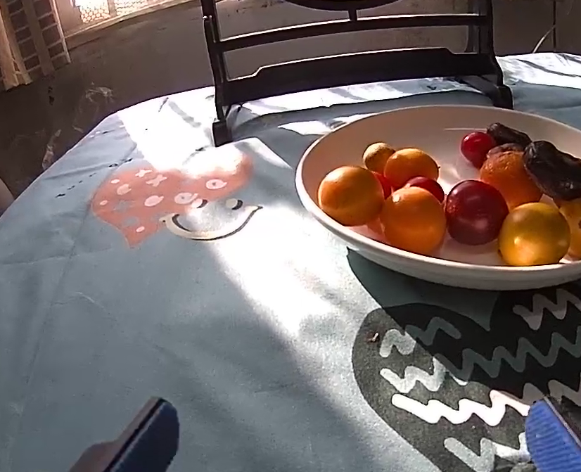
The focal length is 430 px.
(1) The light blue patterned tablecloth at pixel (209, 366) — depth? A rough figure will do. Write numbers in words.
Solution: Eight inches
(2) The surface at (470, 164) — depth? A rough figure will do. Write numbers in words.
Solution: Thirteen inches
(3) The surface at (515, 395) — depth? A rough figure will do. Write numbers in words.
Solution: Seven inches
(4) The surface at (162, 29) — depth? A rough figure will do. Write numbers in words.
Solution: Forty-one inches
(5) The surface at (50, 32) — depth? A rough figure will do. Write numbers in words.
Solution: Thirty-seven inches
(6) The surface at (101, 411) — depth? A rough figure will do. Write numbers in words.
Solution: Eight inches
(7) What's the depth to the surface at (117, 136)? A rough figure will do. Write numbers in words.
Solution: Twenty-three inches
